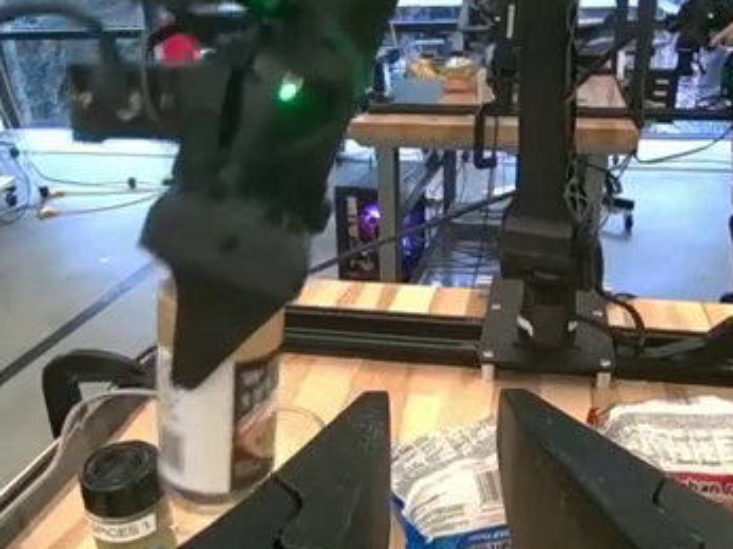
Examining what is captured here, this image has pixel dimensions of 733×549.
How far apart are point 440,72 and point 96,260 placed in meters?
2.041

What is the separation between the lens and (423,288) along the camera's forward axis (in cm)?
84.2

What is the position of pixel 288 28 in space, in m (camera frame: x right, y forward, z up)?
(-0.029, 0.259, 0.091)

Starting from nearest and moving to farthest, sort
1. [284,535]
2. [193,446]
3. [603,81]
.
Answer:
[284,535] < [193,446] < [603,81]

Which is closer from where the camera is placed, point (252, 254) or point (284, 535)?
point (284, 535)

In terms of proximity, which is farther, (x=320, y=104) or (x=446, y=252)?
(x=446, y=252)

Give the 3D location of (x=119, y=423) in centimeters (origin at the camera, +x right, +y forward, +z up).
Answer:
(-21.8, 60.5, -13.2)

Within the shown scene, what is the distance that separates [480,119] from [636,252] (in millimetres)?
1586

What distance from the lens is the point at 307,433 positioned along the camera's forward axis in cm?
58.4

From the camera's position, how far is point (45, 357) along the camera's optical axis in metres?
2.546

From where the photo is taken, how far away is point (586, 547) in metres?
0.070

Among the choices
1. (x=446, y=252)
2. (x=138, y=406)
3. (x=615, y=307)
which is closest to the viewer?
(x=138, y=406)

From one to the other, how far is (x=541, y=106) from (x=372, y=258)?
2.101 metres

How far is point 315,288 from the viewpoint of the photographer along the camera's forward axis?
2.808 ft

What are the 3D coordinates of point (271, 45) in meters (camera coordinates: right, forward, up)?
(-0.035, 0.259, 0.085)

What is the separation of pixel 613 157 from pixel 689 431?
1.403 metres

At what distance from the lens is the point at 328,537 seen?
61mm

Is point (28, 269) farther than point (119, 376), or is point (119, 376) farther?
point (28, 269)

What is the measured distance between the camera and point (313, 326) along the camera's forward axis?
74.8 cm

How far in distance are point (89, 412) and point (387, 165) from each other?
4.893 ft

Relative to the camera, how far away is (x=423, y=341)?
2.297 feet

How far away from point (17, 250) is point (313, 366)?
345.3 centimetres

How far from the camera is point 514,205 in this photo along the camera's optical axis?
1.963ft
